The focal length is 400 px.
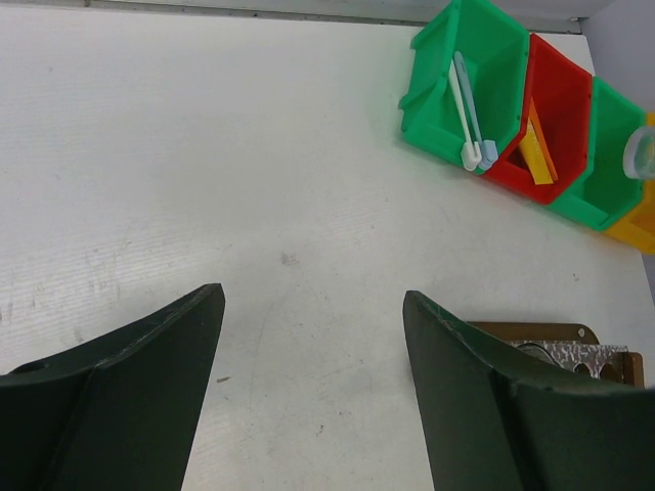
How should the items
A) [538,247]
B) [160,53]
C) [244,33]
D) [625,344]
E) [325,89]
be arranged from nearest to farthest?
[160,53]
[244,33]
[325,89]
[538,247]
[625,344]

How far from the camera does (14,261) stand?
313mm

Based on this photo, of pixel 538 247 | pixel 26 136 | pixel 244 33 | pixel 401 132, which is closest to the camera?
pixel 26 136

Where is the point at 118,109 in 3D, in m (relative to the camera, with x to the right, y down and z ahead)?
(-0.186, -0.126, 0.358)

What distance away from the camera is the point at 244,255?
1.284ft

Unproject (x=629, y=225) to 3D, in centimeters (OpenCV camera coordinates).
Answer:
(45.3, -3.6, 59.1)

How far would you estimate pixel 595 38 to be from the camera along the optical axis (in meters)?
0.710

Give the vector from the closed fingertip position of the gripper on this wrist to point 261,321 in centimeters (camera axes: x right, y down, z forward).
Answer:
(-5.7, 5.3, 24.2)

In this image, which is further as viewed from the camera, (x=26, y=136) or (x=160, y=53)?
(x=160, y=53)

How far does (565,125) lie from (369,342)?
40.3 centimetres

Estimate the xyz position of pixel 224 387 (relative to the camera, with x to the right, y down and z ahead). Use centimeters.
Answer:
(-9.3, 12.7, 36.9)

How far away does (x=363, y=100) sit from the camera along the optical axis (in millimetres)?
472

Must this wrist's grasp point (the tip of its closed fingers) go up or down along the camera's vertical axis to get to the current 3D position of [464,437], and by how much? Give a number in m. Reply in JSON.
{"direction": "down", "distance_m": 0.023}

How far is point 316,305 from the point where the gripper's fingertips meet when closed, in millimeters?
271

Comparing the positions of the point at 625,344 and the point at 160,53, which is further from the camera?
the point at 625,344

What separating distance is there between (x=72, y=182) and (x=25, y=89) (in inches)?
3.31

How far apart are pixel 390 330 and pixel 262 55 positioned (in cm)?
32.9

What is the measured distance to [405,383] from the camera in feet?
1.481

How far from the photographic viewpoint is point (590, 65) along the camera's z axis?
68.4 centimetres

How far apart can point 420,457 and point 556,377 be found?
0.436m

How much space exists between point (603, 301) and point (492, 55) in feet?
1.334

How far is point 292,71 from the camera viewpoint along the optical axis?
437 mm

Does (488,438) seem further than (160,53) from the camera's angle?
No

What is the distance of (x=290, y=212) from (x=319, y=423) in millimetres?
217

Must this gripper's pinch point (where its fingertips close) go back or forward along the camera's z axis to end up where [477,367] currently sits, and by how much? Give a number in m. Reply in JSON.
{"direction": "back", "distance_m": 0.071}

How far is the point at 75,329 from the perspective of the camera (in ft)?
1.068

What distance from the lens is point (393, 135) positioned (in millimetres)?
484
